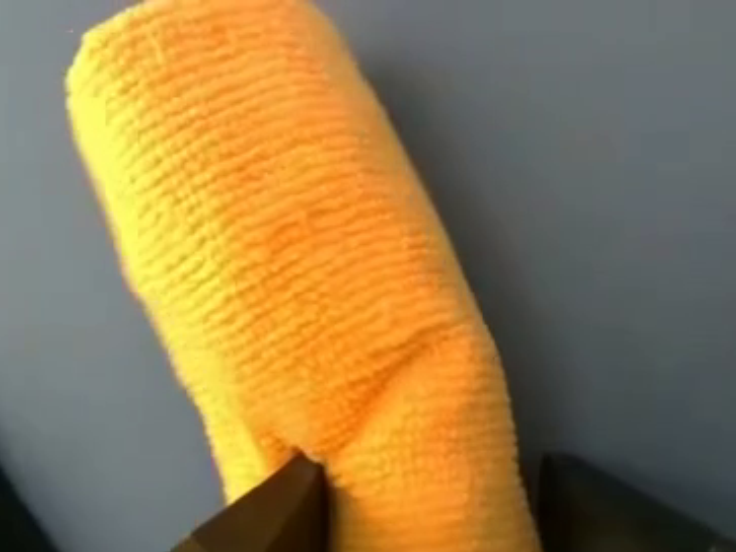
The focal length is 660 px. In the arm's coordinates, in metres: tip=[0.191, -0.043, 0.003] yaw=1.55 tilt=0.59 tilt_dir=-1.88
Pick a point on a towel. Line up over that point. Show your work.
Towel: at (323, 386)
Spot straight below the gripper: (431, 484)
Error right in the image ≈ -0.005 m
Error up in the image ≈ 0.020 m
Image right, in the arm's axes = (cos(yaw), sin(yaw)) = (cos(1.55), sin(1.55)) = (0.021, 1.000)
Image up, in the arm's axes = (-sin(yaw), cos(yaw)) = (-1.000, 0.021)
Move = error right × image right + error up × image up = -0.005 × (0.021, 1.000) + 0.020 × (-1.000, 0.021) = (-0.020, -0.005) m
Target = tip + move = (0.191, -0.043) + (-0.020, -0.005) = (0.171, -0.048) m
Length of the move = √((-0.020)² + (-0.005)²) = 0.021 m
Lined up before moving (within 0.02 m)? 0.021 ≥ 0.02, so no
